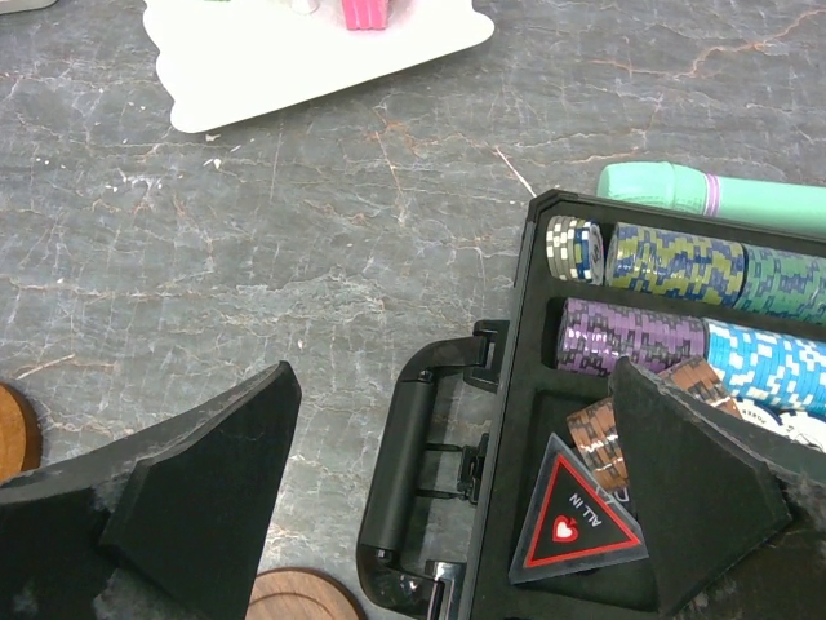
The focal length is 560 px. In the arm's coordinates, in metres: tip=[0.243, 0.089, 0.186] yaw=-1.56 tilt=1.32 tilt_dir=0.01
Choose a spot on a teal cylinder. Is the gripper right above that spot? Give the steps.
Teal cylinder: pixel (773, 204)
Where the gripper would land: (457, 461)
Offset right in the picture ≈ 0.196 m
Offset up in the picture ≈ 0.158 m
Picture right, in the arm's axes = (cos(yaw), sin(yaw)) = (cos(-1.56), sin(-1.56)) = (0.011, -1.000)
Picture up, in the arm's axes = (-sin(yaw), cos(yaw)) = (1.000, 0.011)
Move = offset right · picture right + offset up · picture up = 0.196 · (0.011, -1.000) + 0.158 · (1.000, 0.011) = (0.160, -0.194) m
New position = tip + move = (0.243, 0.089) + (0.160, -0.194) = (0.403, -0.105) m
Distance to move = √(0.160² + (-0.194)²) = 0.251 m
Lined up (within 0.02 m)? 0.251 ≥ 0.02, so no
